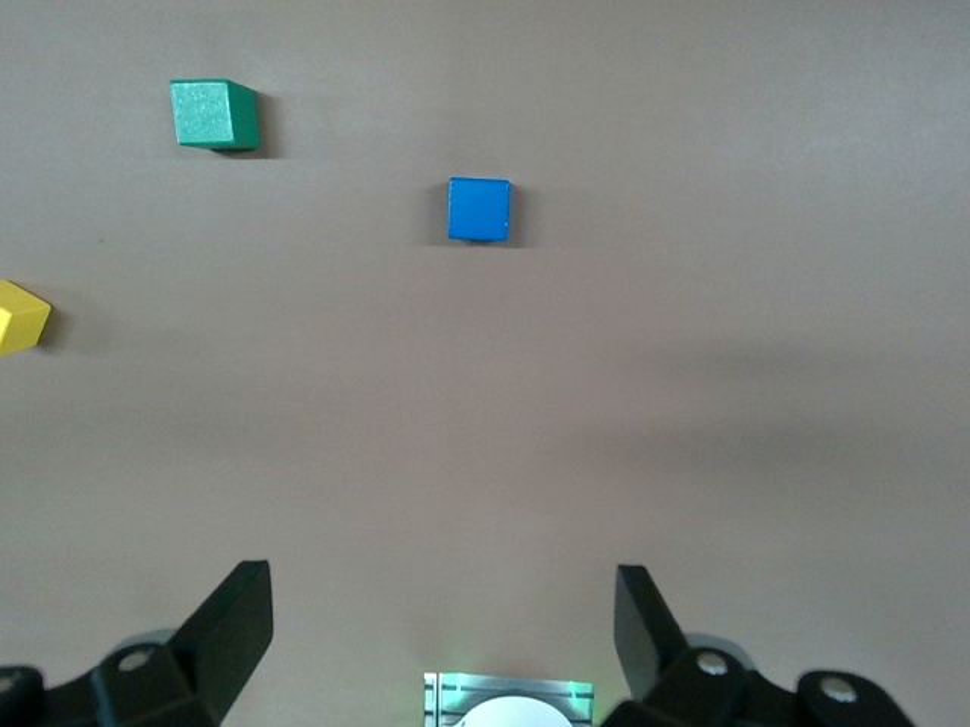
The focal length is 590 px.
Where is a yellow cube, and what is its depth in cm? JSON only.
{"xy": [25, 314], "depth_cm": 53.3}
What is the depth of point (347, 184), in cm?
52.6
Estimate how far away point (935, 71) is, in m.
0.484
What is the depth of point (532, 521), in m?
0.610
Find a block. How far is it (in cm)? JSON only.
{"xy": [214, 109], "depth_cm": 47.3}
